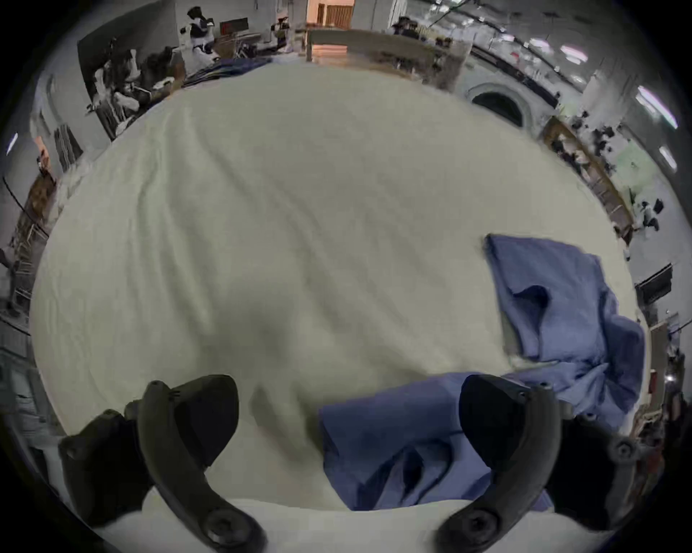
Input: camera to the point at (250,107) distance pls
Output: The distance between the camera and the point at (250,107) comes out to 22.9 cm.
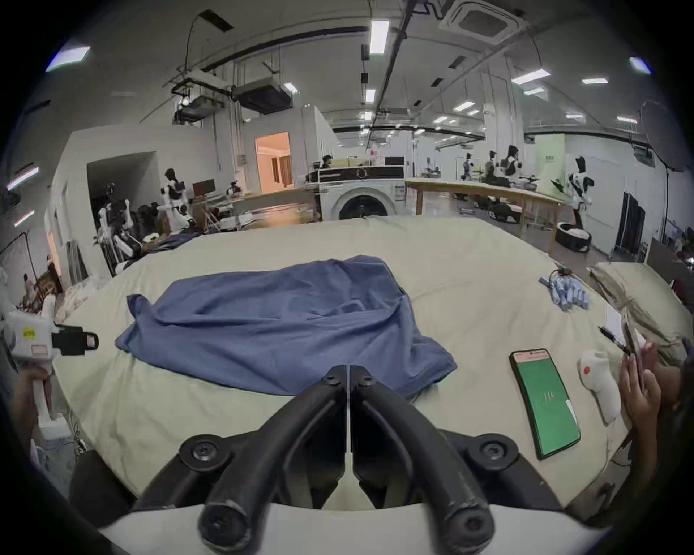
Input: camera to the point at (224,295) distance pls
Output: The distance between the camera and the point at (224,295) comes out to 38.9 cm.
